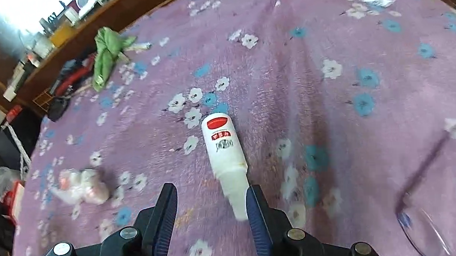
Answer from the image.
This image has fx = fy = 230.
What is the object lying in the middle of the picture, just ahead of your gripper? A small white plastic bottle
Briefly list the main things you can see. Floral cloth, white bottle, green cloth, clear plastic item, black gripper fingers
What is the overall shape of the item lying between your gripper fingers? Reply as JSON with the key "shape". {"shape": "cylindrical with a tapered end"}
Please check if the small white plastic bottle at (225,157)'s width goes beyond 1 centimeter. Reply YES or NO. YES
